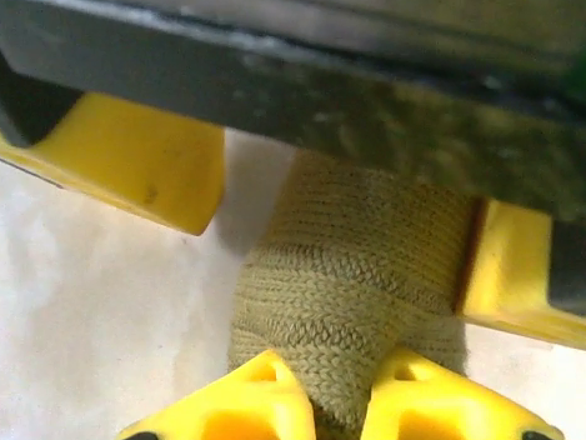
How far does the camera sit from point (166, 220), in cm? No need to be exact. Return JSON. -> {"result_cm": 10}
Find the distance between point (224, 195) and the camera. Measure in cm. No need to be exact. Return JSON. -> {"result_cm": 13}
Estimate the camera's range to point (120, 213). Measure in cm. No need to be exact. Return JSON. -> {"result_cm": 12}
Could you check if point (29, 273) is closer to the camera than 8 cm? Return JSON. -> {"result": false}
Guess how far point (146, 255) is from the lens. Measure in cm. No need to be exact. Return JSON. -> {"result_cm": 12}
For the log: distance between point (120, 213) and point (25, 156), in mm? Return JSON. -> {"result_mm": 55}
